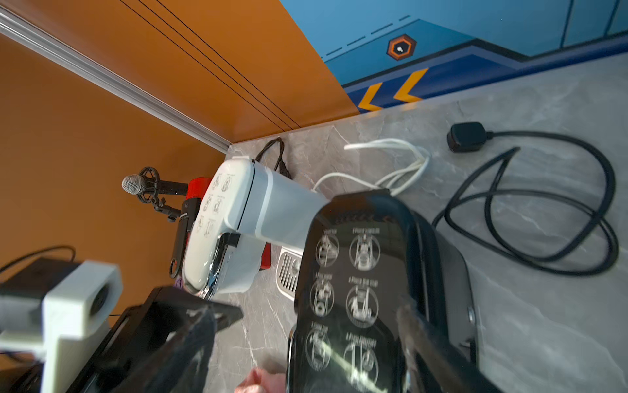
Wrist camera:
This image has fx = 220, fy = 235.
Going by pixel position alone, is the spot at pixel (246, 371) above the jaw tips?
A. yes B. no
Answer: B
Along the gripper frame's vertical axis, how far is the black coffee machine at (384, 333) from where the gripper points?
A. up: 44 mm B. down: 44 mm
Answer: B
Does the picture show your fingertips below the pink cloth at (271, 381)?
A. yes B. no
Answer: B
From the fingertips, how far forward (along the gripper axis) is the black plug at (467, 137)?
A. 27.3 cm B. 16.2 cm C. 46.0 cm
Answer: A
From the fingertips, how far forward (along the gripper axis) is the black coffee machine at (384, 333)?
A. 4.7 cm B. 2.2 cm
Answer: B
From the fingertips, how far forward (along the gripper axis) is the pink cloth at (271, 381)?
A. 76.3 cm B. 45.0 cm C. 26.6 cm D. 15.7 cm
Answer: D
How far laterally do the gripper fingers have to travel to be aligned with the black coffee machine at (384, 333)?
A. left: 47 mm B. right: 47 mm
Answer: B
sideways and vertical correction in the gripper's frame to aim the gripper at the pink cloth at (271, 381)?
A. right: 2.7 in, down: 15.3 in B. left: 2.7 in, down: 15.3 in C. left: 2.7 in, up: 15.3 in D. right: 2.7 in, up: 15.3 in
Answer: B
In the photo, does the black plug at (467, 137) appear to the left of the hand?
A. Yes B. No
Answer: B
